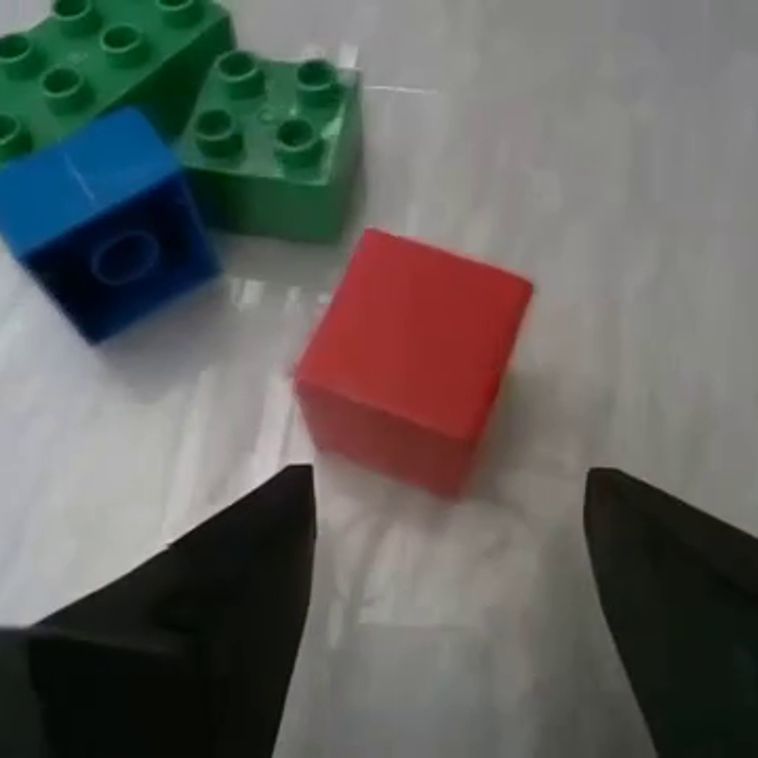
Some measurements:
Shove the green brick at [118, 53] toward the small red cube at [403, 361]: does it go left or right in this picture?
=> right
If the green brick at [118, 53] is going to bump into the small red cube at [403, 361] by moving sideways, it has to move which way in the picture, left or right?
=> right
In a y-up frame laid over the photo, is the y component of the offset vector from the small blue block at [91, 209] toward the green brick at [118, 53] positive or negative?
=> positive
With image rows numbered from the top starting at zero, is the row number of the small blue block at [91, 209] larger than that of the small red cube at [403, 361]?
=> no
